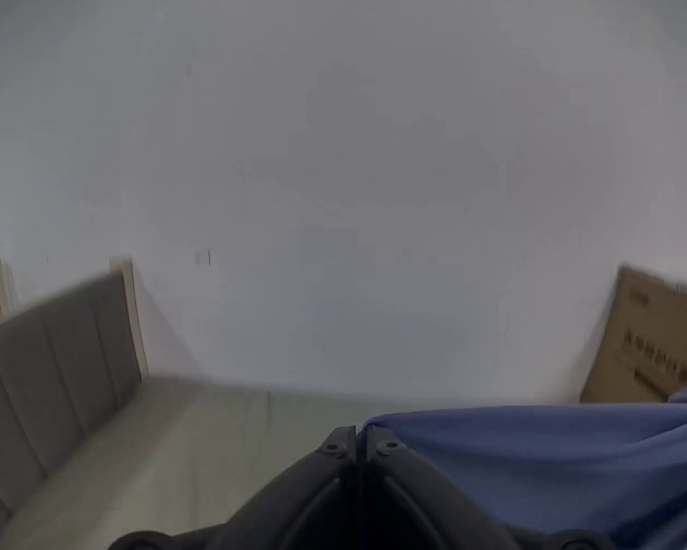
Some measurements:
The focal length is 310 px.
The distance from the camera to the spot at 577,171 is 68.5 cm.
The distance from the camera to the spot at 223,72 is 68.9 cm.
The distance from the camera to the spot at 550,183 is 70.2 cm.
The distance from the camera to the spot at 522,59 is 63.1 cm.
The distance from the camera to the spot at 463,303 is 79.1 cm.
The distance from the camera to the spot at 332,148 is 72.4 cm.
